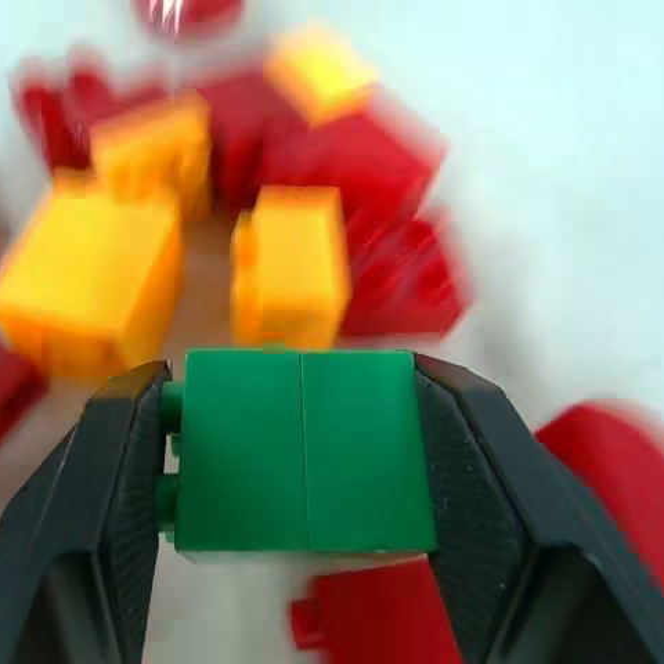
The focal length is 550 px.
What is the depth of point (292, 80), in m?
0.157
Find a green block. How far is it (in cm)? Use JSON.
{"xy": [365, 457], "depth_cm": 8.3}
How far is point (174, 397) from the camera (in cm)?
9.1
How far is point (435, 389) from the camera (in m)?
0.081
